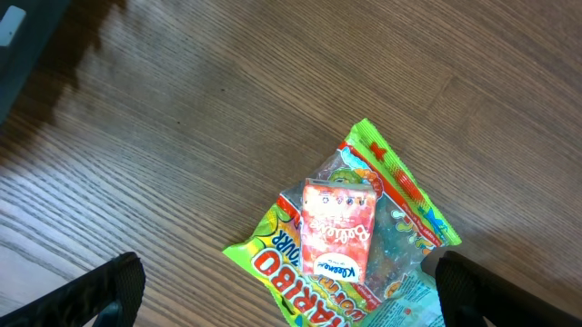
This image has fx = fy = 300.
From where the picture was taken, the spot at (230, 24) is about 238 millimetres away.
The picture puts the spot at (120, 72) at a depth of 237 millimetres.
The spot at (89, 67) appears at a camera distance of 235 millimetres.
